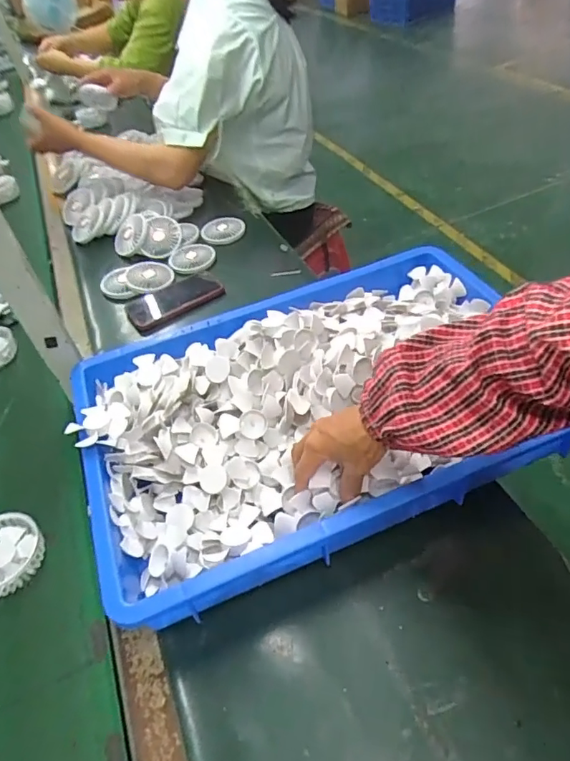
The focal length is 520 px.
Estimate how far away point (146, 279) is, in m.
0.96
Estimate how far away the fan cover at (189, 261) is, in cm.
100.3
